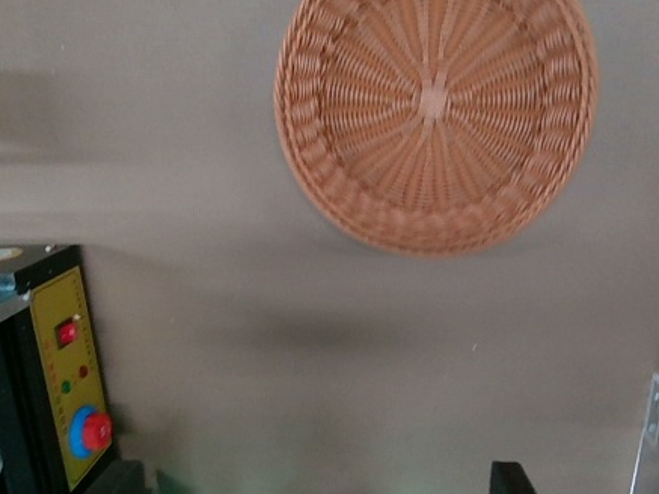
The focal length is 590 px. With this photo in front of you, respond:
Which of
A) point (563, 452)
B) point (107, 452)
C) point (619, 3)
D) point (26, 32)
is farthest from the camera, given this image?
point (107, 452)

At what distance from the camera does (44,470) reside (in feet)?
1.982

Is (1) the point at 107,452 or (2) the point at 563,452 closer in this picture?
(2) the point at 563,452

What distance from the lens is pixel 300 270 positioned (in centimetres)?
65.3

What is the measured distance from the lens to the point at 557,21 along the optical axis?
20.50 inches

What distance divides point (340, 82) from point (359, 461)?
1.457 ft

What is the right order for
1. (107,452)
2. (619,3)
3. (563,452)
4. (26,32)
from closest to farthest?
(619,3) → (26,32) → (563,452) → (107,452)

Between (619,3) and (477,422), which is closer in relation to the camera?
(619,3)

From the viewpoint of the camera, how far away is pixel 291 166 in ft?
1.855

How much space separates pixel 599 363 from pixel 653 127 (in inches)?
10.25

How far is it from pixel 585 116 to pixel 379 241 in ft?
0.726

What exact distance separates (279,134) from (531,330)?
0.344m

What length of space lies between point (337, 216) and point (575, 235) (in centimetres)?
25.4

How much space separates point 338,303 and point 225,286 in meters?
0.130

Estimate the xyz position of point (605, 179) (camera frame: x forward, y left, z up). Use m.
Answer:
(0.585, -0.282, 0.068)

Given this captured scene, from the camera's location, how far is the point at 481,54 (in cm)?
56.4

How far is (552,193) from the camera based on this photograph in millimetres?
541

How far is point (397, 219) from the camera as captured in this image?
0.595m

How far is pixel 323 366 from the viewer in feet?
2.228

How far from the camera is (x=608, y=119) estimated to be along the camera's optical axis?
0.570m

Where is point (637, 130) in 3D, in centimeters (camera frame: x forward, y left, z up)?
(56.9, -30.6, 11.6)

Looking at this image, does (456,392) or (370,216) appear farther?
(456,392)

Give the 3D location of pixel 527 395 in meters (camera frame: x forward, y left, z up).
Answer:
(0.655, -0.229, -0.172)
